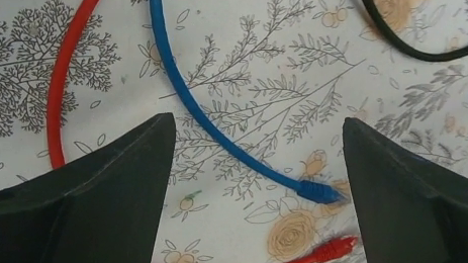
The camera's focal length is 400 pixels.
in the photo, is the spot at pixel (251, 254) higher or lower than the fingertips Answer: Lower.
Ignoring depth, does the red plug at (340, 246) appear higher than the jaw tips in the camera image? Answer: No.
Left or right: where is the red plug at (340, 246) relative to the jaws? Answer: Right.
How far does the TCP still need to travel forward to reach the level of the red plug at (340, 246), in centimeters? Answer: 1 centimeter.
